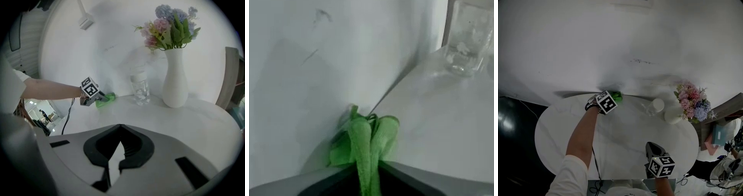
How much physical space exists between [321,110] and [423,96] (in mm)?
139

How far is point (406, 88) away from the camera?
0.601 feet

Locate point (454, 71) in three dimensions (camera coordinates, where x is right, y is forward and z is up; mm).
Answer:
(150, 194, 50)

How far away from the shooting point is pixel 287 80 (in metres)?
0.061

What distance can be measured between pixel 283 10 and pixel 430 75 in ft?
0.692

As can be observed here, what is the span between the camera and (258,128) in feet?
0.171

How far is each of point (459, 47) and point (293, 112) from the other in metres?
0.232

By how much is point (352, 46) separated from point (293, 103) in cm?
6.3

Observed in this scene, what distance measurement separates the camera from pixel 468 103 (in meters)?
0.149

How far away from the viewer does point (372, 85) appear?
5.60 inches

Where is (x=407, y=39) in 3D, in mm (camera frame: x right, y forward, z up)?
(60, 189, 98)

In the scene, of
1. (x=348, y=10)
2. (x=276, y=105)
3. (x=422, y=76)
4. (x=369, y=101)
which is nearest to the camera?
(x=276, y=105)

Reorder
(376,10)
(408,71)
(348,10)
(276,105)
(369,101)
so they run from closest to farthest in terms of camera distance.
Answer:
(276,105) < (348,10) < (376,10) < (369,101) < (408,71)

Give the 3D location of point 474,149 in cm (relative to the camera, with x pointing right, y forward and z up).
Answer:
(11.7, 10.6, -5.8)

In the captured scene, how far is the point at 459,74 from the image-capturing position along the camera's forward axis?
7.50 inches

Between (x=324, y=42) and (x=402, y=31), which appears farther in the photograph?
(x=402, y=31)

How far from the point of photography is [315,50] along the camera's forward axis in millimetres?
71

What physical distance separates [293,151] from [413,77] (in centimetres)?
19.3

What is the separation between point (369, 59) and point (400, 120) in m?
0.080

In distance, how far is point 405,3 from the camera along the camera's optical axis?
15.0 cm

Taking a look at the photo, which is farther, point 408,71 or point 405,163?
point 408,71

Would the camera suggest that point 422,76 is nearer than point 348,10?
No

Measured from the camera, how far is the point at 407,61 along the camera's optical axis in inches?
8.50
